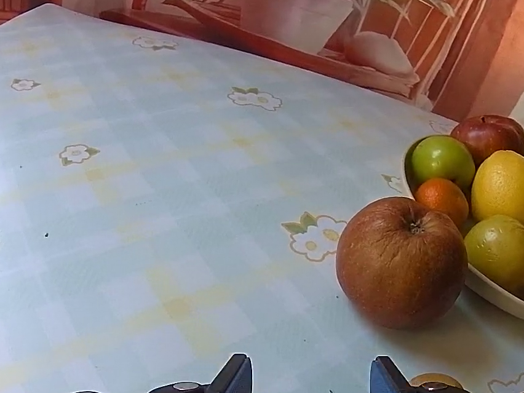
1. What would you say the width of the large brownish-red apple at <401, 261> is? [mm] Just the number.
64
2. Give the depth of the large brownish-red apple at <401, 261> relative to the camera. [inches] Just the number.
8.0
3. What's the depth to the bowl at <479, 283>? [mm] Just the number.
247
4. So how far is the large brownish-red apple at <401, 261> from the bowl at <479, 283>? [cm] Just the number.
7.2
